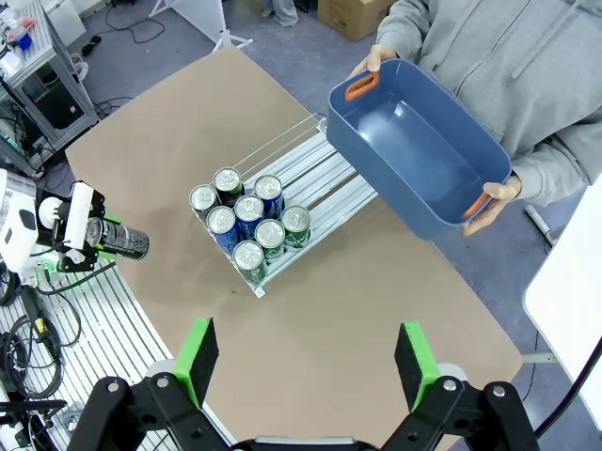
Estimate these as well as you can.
line length the point at x=365, y=226 to the point at x=255, y=140 (centimeters) ... 34
3D dist the point at x=394, y=194 to the point at x=109, y=51 (centimeters) ... 259
the point at x=263, y=316 to the point at x=460, y=187 dist (centimeters) ... 46
the point at x=525, y=375 depth estimate (centimeters) ... 145
the point at x=365, y=226 rearward offset from the point at x=460, y=187 (centimeters) ... 15
